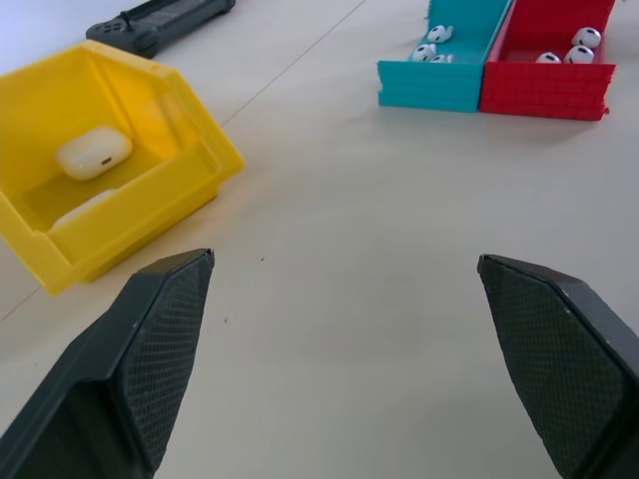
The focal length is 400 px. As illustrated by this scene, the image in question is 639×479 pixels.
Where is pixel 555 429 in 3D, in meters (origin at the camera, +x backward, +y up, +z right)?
(-0.069, -0.033, 0.042)

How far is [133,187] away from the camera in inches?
8.24

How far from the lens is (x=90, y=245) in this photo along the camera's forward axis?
0.661 feet

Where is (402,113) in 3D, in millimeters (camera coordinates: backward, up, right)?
(-315, 104, 68)

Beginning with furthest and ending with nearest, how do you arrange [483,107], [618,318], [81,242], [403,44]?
[403,44] → [483,107] → [81,242] → [618,318]

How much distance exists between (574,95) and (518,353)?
242mm

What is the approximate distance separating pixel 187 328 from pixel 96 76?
0.32 meters

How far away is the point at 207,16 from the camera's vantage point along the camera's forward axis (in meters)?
0.56

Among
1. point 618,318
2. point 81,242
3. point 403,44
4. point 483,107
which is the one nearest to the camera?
point 618,318

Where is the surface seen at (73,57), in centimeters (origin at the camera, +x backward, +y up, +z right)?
(-29.8, 14.2, -18.8)

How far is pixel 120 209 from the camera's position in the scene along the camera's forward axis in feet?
0.68

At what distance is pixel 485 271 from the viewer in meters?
0.10

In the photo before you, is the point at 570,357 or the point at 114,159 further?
the point at 114,159

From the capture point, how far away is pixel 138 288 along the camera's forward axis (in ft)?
0.24

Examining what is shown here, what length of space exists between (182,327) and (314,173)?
0.690ft

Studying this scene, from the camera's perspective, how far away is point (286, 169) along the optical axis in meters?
0.28

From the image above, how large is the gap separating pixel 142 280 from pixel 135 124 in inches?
11.18

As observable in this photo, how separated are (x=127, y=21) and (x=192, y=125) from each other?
39.8cm

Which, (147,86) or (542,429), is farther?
(147,86)

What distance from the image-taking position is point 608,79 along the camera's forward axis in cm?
23.8

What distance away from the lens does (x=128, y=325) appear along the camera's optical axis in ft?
0.20

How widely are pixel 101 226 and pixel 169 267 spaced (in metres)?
0.15

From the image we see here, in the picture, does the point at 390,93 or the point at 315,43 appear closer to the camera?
the point at 390,93
